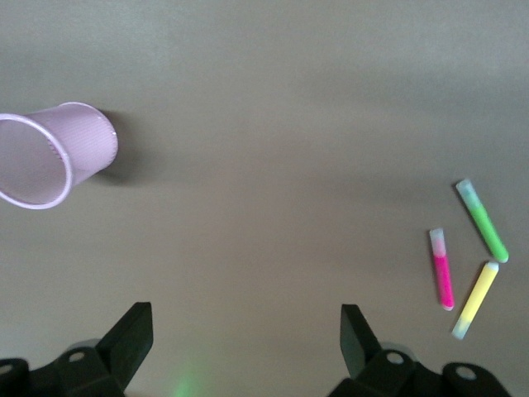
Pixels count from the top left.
Q: Would a gripper starting at the left edge of the image have less or more risk of hitting the pink cup than one at the right edge?
(A) more (B) less
A: A
Q: Would you agree or disagree that, from the camera's view, the pink cup is not on the gripper's right?
(A) agree (B) disagree
A: A
